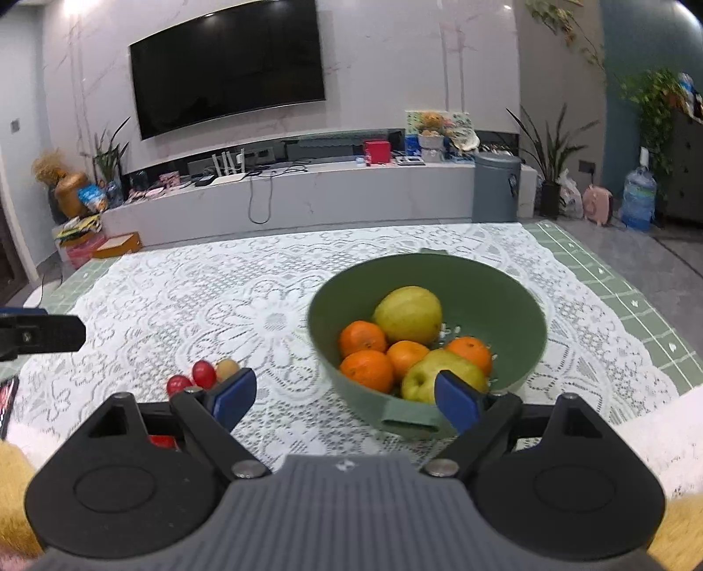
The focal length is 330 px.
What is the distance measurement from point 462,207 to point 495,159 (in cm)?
38.7

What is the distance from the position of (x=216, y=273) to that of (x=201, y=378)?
271 mm

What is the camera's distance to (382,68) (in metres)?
1.546

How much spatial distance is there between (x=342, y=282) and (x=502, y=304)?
15.7 cm

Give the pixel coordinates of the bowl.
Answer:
(519, 325)

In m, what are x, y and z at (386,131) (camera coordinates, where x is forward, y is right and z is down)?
(1.783, 0.238, -0.982)

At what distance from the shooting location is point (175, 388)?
0.903 feet

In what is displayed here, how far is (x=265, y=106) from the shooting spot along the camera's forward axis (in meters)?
1.604

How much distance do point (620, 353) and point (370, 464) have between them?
0.389 metres

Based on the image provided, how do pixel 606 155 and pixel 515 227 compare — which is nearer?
pixel 515 227

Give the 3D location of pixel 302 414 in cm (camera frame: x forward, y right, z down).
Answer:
(27.7, -4.0, 10.4)

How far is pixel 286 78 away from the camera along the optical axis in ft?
4.974

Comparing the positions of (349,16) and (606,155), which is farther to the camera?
(606,155)

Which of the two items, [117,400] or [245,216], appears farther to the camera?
[245,216]

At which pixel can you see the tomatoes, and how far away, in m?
(203, 372), 0.297 m

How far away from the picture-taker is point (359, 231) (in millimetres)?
617

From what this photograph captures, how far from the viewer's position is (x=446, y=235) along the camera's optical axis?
0.578m

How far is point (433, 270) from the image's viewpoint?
33.8 cm

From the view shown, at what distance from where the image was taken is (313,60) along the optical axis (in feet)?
4.781
